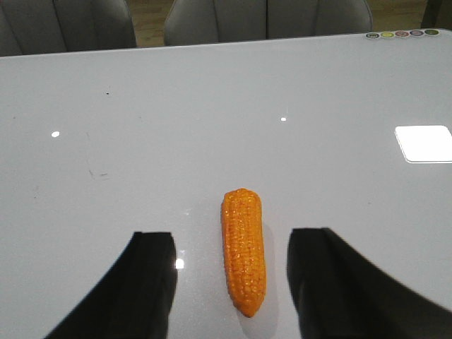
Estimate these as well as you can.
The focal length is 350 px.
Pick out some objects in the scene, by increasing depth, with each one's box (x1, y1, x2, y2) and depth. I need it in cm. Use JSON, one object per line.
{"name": "orange toy carrot", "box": [221, 189, 266, 317], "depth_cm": 37.0}
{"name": "small round colored disc", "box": [424, 29, 439, 36], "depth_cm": 72.7}
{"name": "small round colored disc", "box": [381, 32, 395, 38], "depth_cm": 73.7}
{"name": "gray chair", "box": [165, 0, 372, 45], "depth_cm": 84.9}
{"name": "gray chair", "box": [0, 0, 136, 56], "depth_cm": 103.7}

